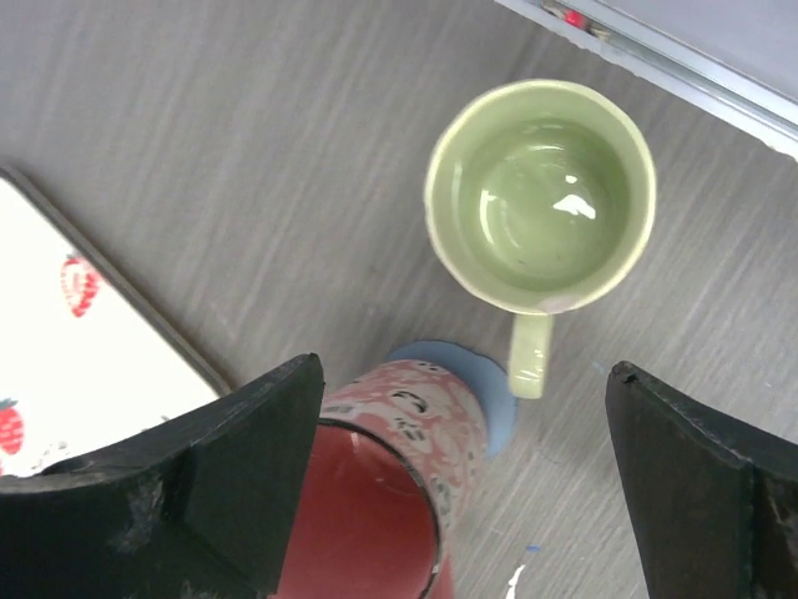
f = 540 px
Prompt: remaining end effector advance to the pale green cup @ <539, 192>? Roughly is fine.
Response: 0.15 m

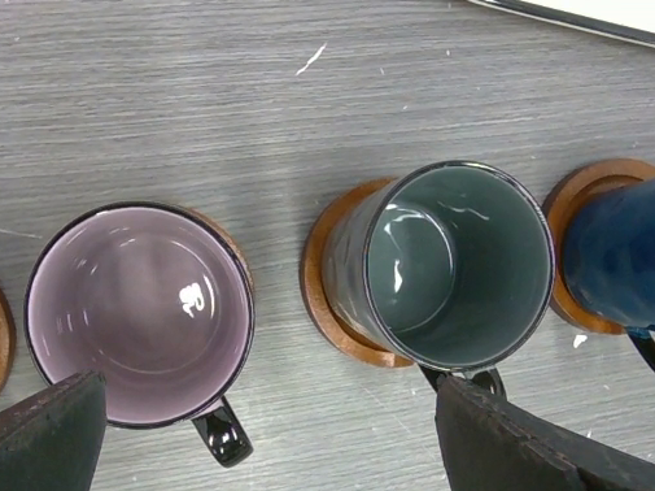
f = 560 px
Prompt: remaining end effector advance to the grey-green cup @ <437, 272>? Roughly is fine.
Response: 0.15 m

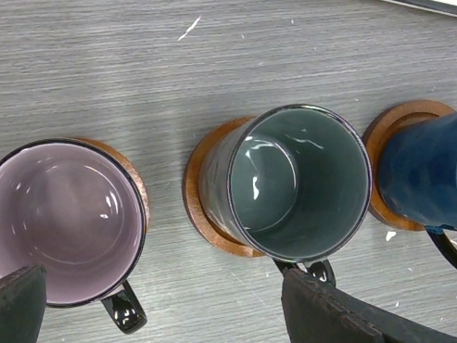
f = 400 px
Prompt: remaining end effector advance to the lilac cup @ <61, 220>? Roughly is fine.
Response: 0.11 m

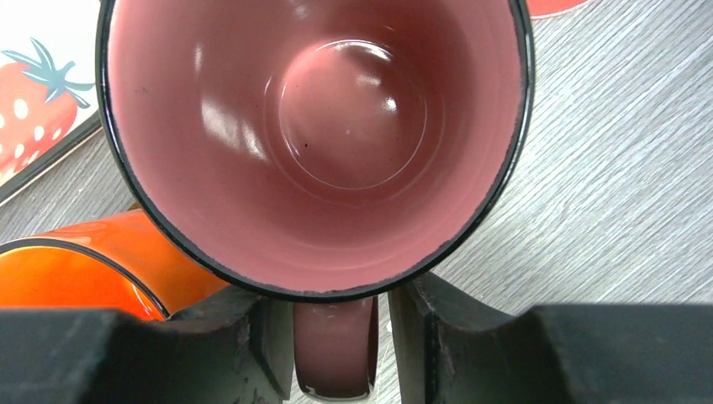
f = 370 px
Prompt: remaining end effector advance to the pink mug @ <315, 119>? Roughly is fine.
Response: 0.04 m

